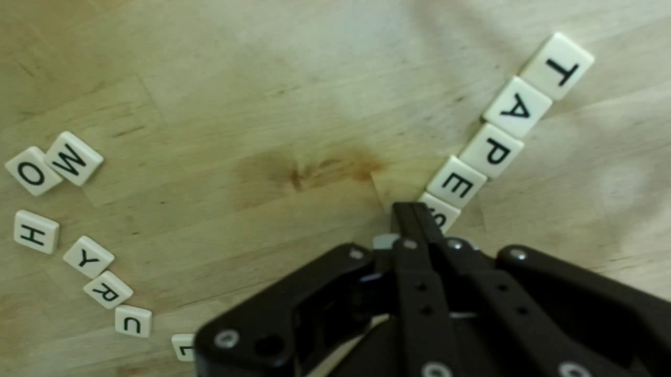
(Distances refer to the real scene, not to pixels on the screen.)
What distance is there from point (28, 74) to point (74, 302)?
0.127 metres

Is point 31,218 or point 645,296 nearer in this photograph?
point 645,296

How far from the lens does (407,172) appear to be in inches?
6.55

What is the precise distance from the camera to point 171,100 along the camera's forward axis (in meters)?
0.157

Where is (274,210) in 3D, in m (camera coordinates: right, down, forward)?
(-0.030, 0.009, 0.179)

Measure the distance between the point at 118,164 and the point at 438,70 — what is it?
5.64 inches

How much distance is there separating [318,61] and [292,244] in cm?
8.8

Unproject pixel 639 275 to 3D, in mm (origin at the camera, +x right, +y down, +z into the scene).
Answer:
(144, 41, 185)

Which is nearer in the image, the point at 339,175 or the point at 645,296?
the point at 645,296

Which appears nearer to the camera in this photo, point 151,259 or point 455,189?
point 455,189

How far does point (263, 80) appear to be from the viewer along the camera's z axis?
151 millimetres

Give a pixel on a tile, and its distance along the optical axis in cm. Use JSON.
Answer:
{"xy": [517, 107], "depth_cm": 14.9}

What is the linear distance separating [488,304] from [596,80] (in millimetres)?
106

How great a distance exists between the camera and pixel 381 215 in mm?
177

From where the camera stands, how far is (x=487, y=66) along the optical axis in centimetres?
14.4

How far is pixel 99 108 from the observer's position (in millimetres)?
161

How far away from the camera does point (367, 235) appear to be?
0.600ft

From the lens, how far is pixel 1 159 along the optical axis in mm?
175
